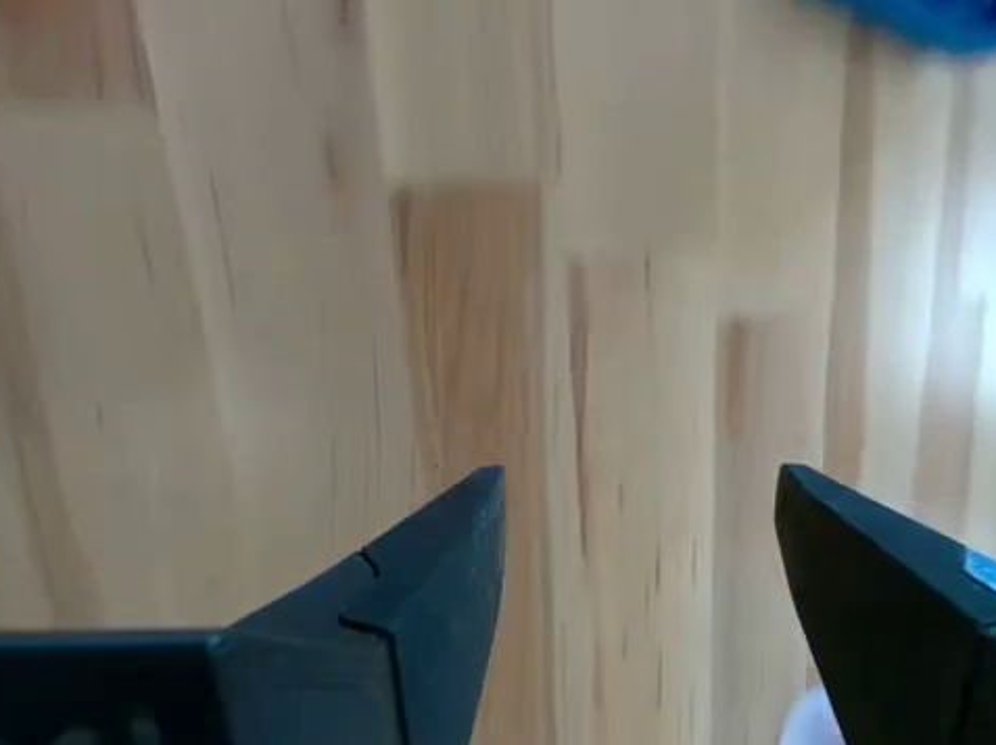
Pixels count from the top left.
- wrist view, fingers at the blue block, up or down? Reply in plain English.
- Move the hand up.
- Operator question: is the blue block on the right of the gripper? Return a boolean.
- true
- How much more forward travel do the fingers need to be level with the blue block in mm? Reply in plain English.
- Approx. 111 mm.
